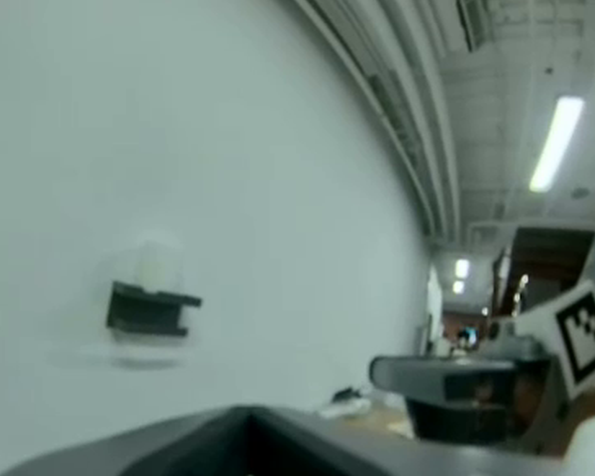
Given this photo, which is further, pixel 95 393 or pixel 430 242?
pixel 430 242

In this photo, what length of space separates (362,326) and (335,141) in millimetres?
1088

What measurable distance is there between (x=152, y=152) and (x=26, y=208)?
28.5cm

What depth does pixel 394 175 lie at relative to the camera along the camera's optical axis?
2.31m

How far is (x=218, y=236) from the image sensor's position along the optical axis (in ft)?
2.06

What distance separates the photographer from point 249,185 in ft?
2.41

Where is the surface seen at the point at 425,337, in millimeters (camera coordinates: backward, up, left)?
(-3654, -1504, -2113)

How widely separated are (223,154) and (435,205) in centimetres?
313.3

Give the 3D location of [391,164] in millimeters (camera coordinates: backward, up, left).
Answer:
(-2212, 660, -836)

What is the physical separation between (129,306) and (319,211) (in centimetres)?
83.3

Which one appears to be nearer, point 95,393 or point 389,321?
point 95,393

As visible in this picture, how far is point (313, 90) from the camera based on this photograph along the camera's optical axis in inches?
44.02

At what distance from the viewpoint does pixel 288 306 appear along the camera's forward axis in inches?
34.05

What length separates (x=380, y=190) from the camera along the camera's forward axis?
1862 millimetres

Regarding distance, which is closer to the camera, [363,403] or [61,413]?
[61,413]

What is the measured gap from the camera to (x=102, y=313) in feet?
1.19

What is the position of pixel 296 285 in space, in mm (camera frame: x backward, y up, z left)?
(-912, -175, 0)

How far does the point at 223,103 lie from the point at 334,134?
2.348 feet

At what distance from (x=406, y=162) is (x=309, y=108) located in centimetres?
141.7

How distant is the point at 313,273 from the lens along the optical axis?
3.337ft

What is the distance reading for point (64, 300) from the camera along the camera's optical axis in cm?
30.9

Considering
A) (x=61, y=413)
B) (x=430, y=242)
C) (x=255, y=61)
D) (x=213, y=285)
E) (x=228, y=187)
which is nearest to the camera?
(x=61, y=413)

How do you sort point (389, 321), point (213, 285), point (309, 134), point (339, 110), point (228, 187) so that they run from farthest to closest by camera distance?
point (389, 321)
point (339, 110)
point (309, 134)
point (228, 187)
point (213, 285)
